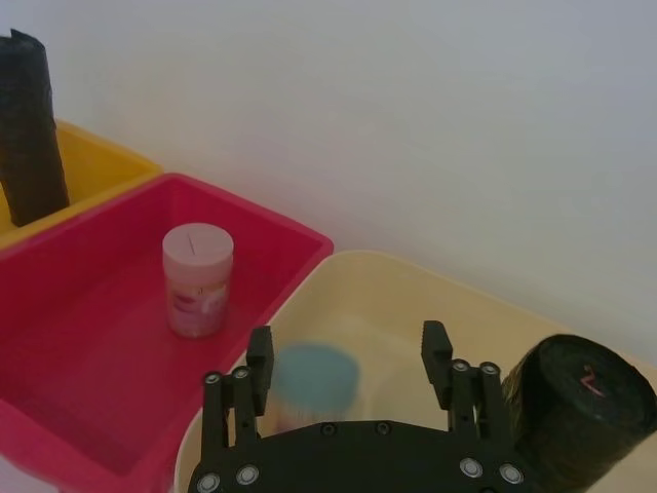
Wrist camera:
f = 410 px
Q: From the camera's point of view, is pixel 61,461 or pixel 546,420 farther away?
A: pixel 61,461
Q: Depth reading at pixel 76,372 (cm)?
A: 28.0 cm
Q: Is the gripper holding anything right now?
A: No, its jaws are open and nothing is gripped between them.
Q: how far is it the point near 579,395 to pixel 76,372
In cm, please.
A: 30.1 cm
Q: Estimate the distance between the camera and the point near 579,395. In cm, please.
A: 14.7 cm
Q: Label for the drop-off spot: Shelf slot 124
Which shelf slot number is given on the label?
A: Slot 124
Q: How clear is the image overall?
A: It is fairly soft and slightly hazy, with muted indoor lighting.
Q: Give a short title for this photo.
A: Robot gripper above colorful bins
